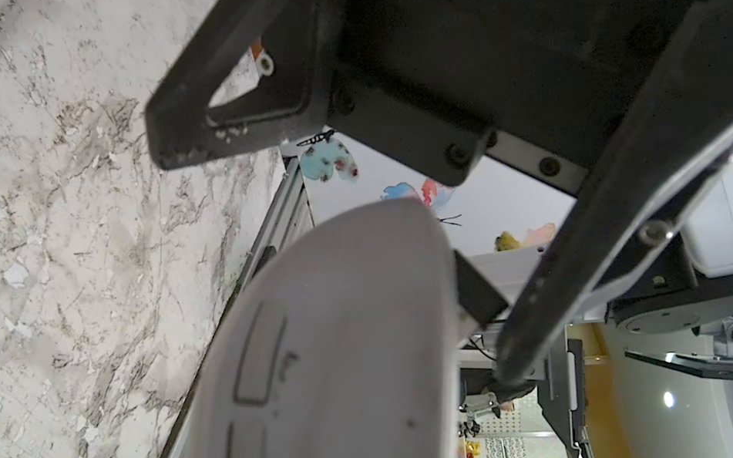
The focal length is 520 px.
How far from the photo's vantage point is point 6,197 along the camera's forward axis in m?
0.259

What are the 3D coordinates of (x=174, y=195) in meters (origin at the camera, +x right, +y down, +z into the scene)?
(-0.170, -0.027, 0.437)

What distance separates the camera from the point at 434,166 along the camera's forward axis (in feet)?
0.481

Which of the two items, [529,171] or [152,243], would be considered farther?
[152,243]

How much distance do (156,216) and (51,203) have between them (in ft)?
0.367

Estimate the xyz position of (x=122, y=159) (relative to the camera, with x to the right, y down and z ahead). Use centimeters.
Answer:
(-18.3, -4.8, 36.7)

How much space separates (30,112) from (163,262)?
0.156 meters

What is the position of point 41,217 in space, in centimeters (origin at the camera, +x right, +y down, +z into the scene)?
(-19.2, -0.7, 28.2)

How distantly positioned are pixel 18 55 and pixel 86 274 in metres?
0.129

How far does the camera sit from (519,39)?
12.9 centimetres

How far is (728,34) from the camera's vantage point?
0.100 m

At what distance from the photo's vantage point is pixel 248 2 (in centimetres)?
10.6

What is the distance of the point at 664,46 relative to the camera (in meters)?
0.113

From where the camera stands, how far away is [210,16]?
0.104m

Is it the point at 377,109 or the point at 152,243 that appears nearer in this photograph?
the point at 377,109

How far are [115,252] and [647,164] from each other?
33.5 centimetres

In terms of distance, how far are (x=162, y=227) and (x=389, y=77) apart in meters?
0.317

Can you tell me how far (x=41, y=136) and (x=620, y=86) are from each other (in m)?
0.302

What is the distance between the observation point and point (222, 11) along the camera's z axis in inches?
4.11

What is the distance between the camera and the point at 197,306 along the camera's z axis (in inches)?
17.78
